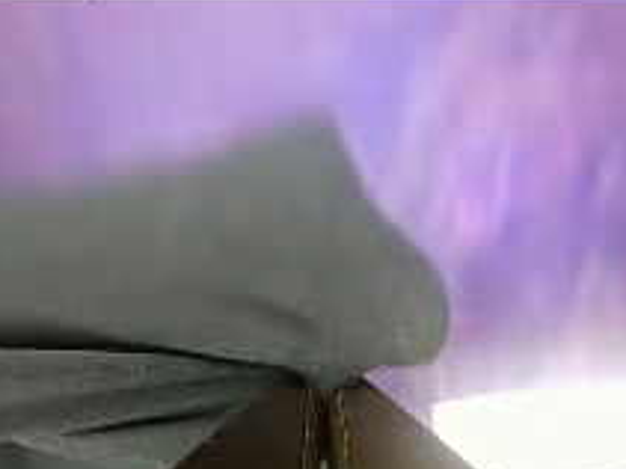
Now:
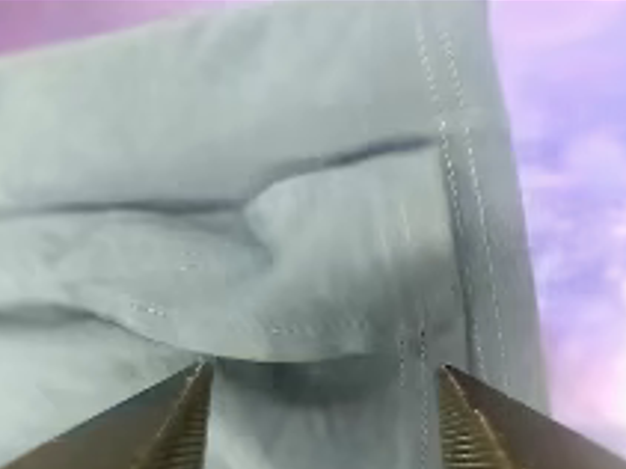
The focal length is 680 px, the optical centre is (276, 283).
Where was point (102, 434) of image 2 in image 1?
on the gripper
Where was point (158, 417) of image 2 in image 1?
on the gripper
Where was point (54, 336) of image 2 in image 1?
out of view
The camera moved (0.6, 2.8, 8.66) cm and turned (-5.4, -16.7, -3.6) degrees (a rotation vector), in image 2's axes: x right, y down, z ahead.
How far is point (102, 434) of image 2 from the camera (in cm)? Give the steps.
In image 1: it moves with the camera, so can't triangulate
Depth: about 12.2 cm
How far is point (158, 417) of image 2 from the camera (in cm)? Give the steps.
In image 1: it moves with the camera, so can't triangulate
Depth: about 13.3 cm
